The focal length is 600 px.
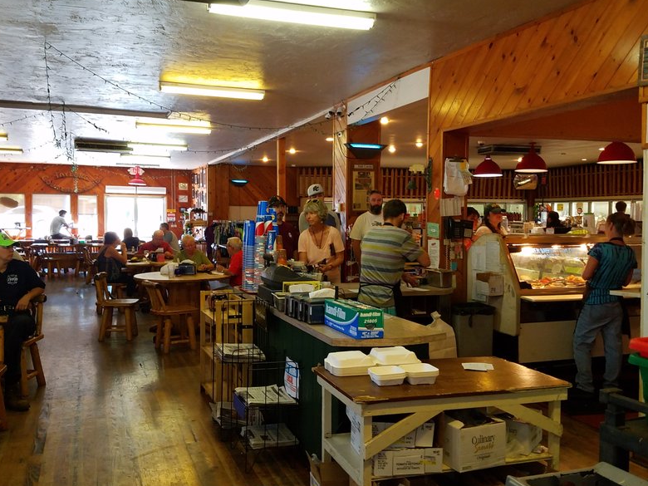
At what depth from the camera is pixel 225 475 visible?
12.7ft

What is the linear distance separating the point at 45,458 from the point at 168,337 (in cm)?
319

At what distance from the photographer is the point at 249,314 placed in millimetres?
5115

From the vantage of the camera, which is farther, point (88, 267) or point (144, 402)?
point (88, 267)

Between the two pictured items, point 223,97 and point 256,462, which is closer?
point 256,462

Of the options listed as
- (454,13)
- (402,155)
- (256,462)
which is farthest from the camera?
(402,155)

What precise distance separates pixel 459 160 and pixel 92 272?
10.6 m

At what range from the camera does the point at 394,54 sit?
620 centimetres

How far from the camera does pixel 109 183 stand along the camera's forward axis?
2016 cm

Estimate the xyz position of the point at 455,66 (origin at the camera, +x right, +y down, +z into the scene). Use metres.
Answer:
(1.33, -1.78, 6.13)

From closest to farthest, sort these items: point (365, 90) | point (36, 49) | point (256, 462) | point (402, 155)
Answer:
point (256, 462), point (36, 49), point (365, 90), point (402, 155)

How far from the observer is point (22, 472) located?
12.8ft

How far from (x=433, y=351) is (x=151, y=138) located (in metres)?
9.01

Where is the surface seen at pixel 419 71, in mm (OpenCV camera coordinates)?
(1063, -1924, 6789)

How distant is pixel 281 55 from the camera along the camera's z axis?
20.4 feet

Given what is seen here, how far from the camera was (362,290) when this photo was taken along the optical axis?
15.5ft

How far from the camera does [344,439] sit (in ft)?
10.7

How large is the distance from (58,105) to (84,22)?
4289 mm

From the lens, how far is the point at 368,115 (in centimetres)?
791

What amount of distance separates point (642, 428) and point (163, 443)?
331 centimetres

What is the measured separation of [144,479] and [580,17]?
14.9 ft

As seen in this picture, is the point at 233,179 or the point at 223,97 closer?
the point at 223,97

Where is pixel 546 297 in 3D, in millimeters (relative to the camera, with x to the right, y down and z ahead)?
(2221, 541, 6065)
